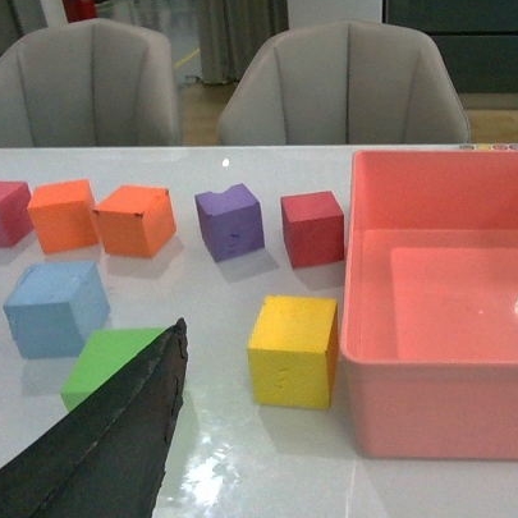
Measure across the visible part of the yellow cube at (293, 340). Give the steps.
Actual size ≈ 8.6 cm
Edge pixels: (290, 406), (296, 296)
Apparent size = √((296 - 290)² + (406 - 296)²) = 110 px
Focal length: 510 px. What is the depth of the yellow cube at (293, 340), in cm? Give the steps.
Distance = focal length × actual size / apparent size = 510 × 8.6 / 110 = 39.9 cm
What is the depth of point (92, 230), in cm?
60.4
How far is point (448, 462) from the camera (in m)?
0.363
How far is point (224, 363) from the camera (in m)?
0.447
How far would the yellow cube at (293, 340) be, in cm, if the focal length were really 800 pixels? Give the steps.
Distance = focal length × actual size / apparent size = 800 × 8.6 / 110 = 62.5 cm
